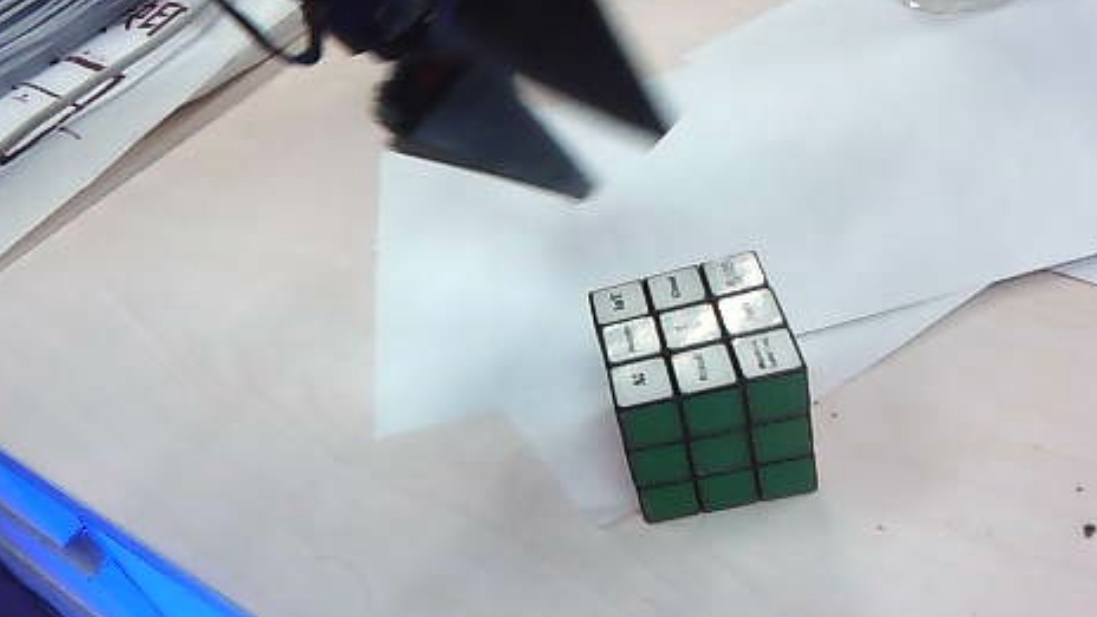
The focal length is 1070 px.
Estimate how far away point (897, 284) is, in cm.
40.6
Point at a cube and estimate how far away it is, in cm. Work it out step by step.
Position in the image: (705, 367)
Edge pixels: (682, 270), (738, 507)
Span in pixels = √((738 - 682)² + (507 - 270)²) = 244 px
Actual span ≈ 7.9 cm
Depth = focal length · actual span / span in pixels = 1070 · 7.9 / 244 = 34.6 cm
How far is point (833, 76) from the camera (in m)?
0.521
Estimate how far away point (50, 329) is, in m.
0.545
